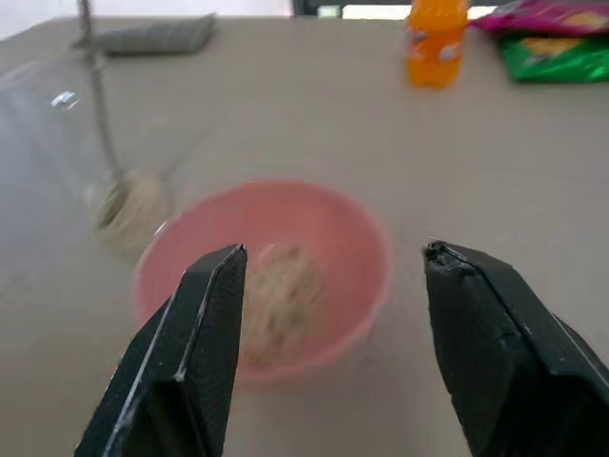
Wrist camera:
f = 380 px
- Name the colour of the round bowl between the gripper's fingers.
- The bowl is pink.
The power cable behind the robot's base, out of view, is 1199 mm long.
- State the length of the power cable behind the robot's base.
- 1199 mm
- Between the bowl at 353,237 and point 277,335, how far is it in cm?
- Around 7.5 cm.
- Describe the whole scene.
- Two dark gripper fingers reach over a pale greyish surface, with a round bowl holding a beige, crumbly substance between them. To the left is a clear container with a thin metallic rod and more beige material. A bottle, shiny packets and a grey rolled-looking item sit blurred at the back.
- How far does the bowl at 353,237 lie from the point of view of this shot in cm?
- Depth: 22.8 cm.
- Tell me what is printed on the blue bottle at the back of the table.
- The bottle is orange, not blue, and its print is too blurry to read.
